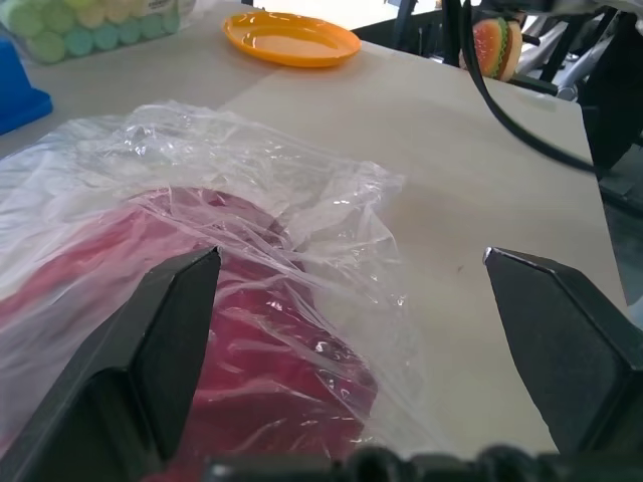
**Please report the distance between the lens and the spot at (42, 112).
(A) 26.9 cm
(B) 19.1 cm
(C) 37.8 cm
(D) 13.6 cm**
A

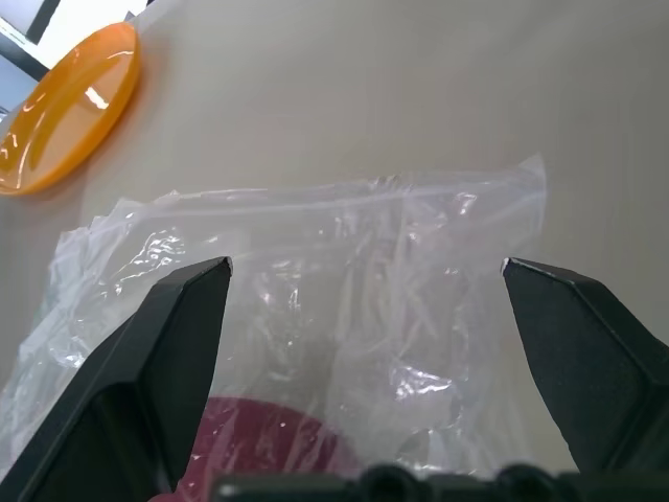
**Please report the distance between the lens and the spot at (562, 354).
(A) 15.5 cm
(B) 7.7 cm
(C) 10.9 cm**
B

